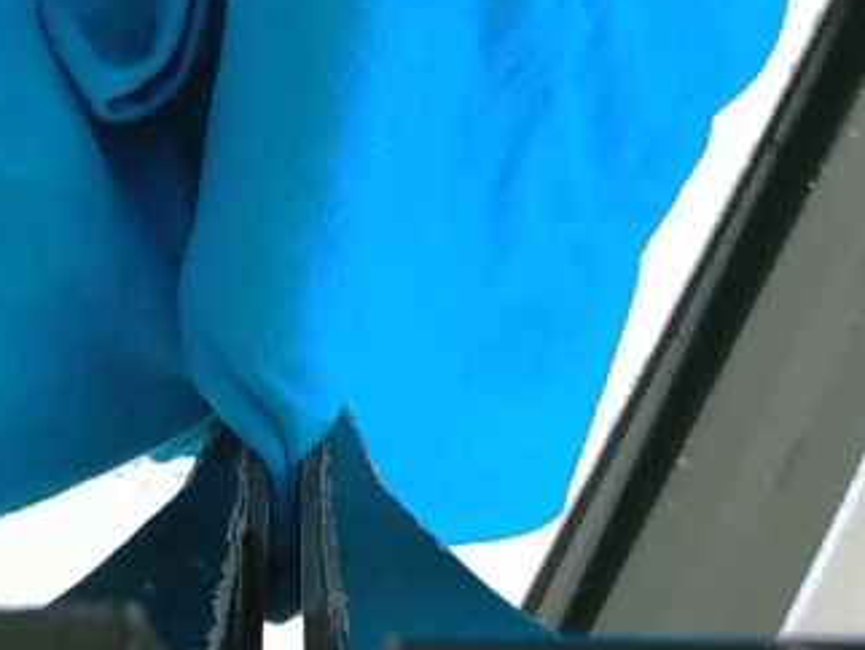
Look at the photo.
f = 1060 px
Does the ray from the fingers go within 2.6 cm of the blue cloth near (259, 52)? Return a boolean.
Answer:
false
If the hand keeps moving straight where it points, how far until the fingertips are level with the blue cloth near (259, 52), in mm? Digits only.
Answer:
17
